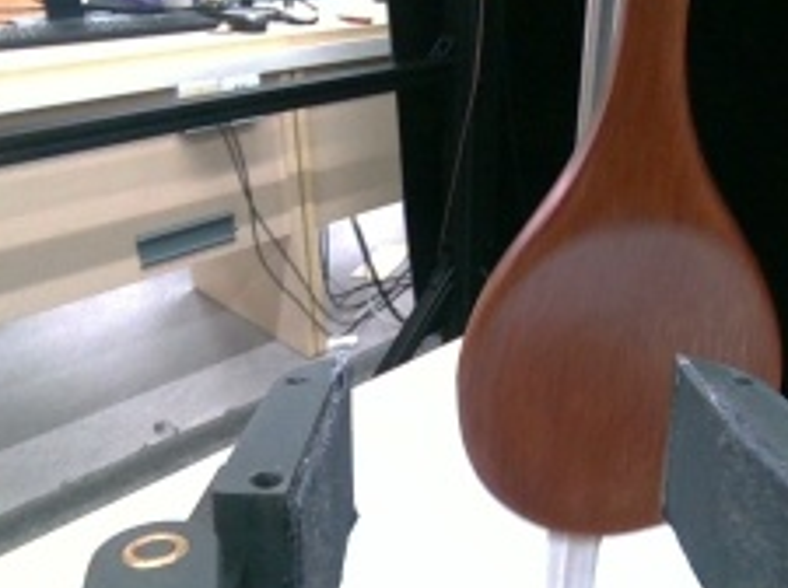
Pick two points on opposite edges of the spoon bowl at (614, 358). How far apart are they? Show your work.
Physical size ~ 5.6 cm
Edge pixels: (538, 208), (771, 306)
Size in pixels = sqrt((771 - 538)**2 + (306 - 208)**2) = 253 px
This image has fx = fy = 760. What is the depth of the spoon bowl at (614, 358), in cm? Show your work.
Depth = focal length * physical size / size in pixels = 760 * 5.6 / 253 = 16.8 cm
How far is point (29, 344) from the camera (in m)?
1.829
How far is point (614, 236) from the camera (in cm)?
16.1
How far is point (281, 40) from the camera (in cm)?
143.4
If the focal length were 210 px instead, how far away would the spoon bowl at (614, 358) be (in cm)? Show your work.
Depth = focal length * physical size / size in pixels = 210 * 5.6 / 253 = 4.6 cm
